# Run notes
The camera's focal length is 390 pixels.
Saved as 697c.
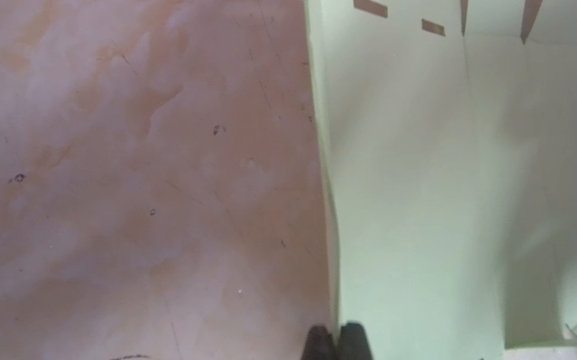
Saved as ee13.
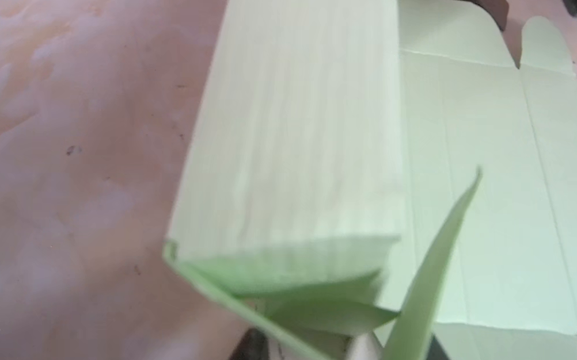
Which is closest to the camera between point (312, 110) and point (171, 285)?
Comparing point (312, 110) and point (171, 285), the smaller distance from the camera belongs to point (312, 110).

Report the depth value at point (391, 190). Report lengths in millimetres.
The depth at point (391, 190) is 66 millimetres.

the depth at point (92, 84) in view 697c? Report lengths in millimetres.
Point (92, 84) in view 697c appears at a camera distance of 176 millimetres.

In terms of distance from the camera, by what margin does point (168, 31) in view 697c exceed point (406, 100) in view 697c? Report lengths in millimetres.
The depth of point (168, 31) in view 697c exceeds that of point (406, 100) in view 697c by 27 millimetres.

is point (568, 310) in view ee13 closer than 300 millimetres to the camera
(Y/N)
Y

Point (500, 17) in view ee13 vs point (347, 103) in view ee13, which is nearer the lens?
Of point (500, 17) in view ee13 and point (347, 103) in view ee13, the shallower in depth is point (347, 103) in view ee13.

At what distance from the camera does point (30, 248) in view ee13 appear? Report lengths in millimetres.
Looking through the camera, point (30, 248) in view ee13 is about 161 millimetres away.

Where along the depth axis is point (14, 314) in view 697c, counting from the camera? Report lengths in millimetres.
From the lens, point (14, 314) in view 697c is about 169 millimetres away.

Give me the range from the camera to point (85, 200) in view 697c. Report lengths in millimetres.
Point (85, 200) in view 697c is at a depth of 173 millimetres.

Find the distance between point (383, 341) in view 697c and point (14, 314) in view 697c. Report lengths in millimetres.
The estimated distance from point (14, 314) in view 697c to point (383, 341) in view 697c is 139 millimetres.

